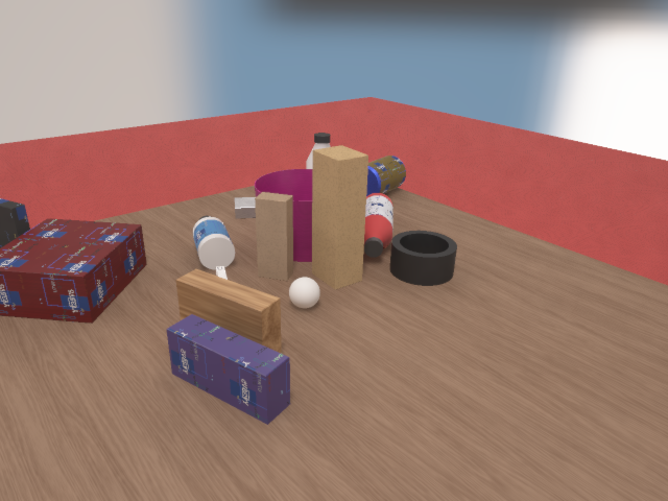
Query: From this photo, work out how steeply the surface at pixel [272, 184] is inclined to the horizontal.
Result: About 85 deg.
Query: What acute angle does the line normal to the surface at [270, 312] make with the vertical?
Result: About 89 deg.
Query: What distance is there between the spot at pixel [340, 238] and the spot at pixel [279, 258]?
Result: About 10.3 cm.
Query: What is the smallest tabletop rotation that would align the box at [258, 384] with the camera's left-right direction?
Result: About 34 deg.
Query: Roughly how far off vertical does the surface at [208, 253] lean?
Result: About 0 deg.
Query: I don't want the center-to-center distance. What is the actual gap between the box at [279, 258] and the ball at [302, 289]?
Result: About 5.5 cm.
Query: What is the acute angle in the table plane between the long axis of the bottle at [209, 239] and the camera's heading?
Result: About 20 deg.
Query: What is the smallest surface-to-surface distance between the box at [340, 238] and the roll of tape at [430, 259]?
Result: About 5.4 cm.
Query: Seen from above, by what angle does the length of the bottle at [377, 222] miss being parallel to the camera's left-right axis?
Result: About 84 deg.
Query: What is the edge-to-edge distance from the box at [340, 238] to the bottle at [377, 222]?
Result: About 3.5 cm.
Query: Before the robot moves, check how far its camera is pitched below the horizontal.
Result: About 25 deg.
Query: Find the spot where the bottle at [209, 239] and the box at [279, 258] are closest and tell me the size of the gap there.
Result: About 4.5 cm.
